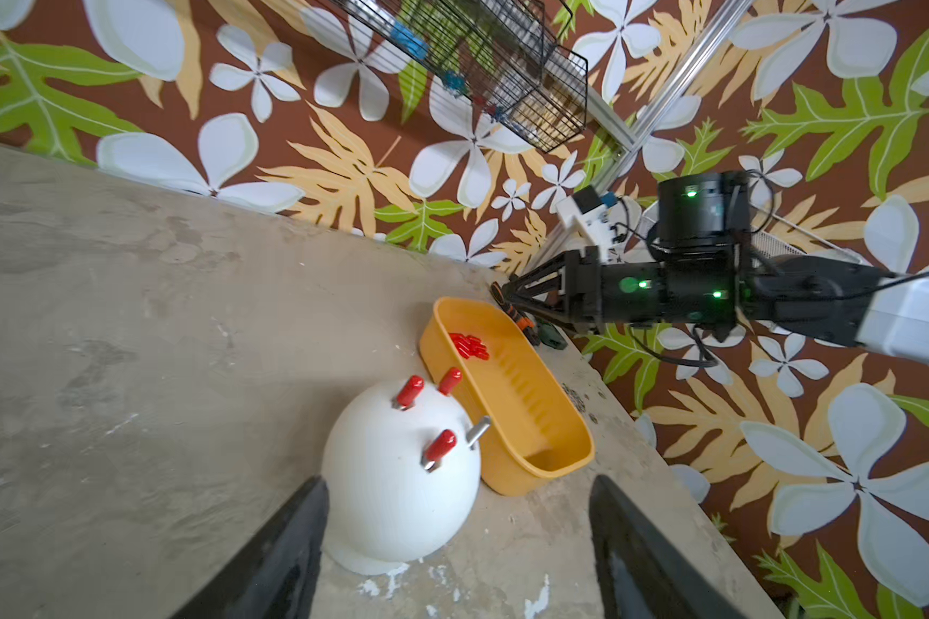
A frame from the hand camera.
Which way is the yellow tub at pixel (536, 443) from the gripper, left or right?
right
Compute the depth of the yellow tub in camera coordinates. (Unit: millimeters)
481
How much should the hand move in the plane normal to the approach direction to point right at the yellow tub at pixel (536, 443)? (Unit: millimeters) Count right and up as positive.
(98, -298)
